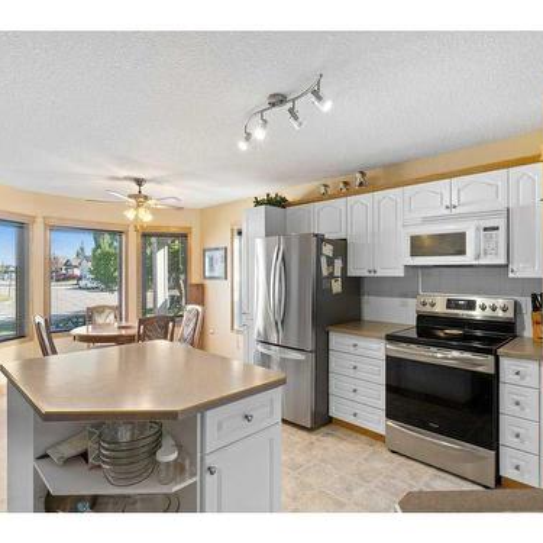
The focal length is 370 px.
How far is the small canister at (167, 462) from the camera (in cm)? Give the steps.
Edges: (169, 434), (162, 484)
True span ~ 18.8 cm
Apparent span = sqrt((169 - 162)**2 + (484 - 434)**2) = 50 px
Distance = focal length * true span / apparent span = 370 * 18.8 / 50 = 139.1 cm
